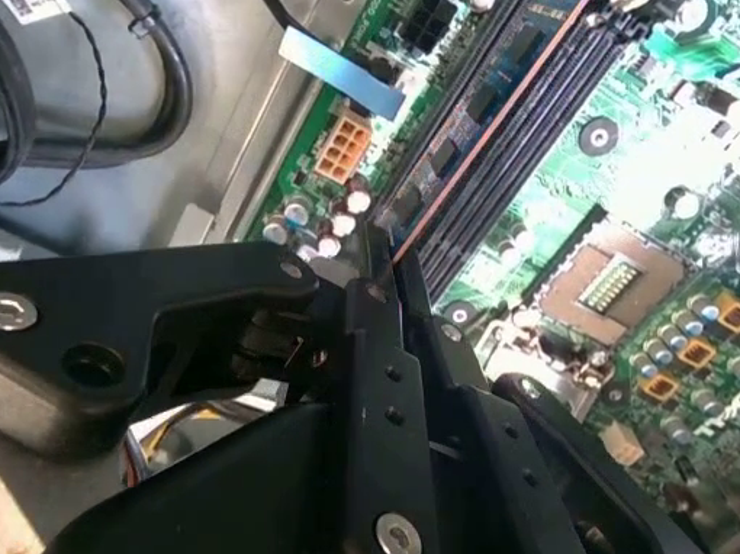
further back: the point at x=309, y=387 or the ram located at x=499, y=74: the ram located at x=499, y=74
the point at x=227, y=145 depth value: 0.189 m
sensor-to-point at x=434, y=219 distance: 0.183 m
